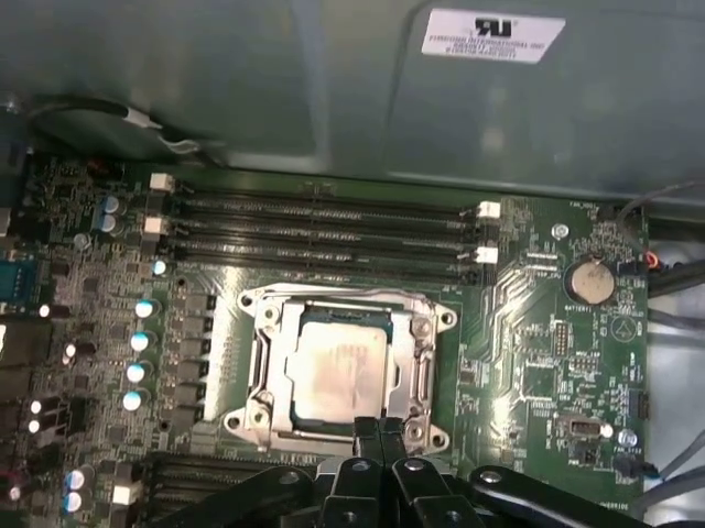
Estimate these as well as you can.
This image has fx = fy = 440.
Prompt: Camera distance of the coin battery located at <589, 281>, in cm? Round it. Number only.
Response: 20

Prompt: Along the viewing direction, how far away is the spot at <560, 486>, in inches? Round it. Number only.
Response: 8

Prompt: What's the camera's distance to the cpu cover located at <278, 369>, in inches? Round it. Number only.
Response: 8

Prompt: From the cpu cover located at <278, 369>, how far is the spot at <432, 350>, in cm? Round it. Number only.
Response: 7

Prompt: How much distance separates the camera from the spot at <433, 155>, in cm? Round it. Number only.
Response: 18

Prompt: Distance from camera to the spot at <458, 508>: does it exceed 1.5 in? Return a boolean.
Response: True

